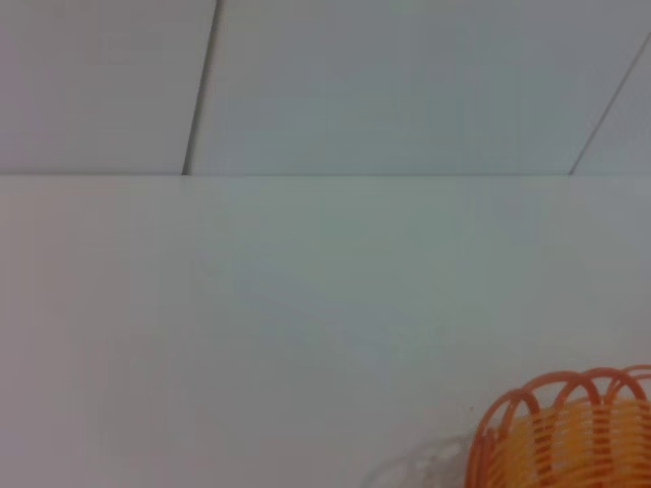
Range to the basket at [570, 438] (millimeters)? 237
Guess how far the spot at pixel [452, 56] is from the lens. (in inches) 16.9
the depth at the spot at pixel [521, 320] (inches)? 14.2
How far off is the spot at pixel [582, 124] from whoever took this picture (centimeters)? 56.0
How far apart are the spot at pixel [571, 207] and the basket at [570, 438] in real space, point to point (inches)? 13.4
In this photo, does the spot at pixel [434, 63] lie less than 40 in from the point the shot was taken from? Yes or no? Yes.
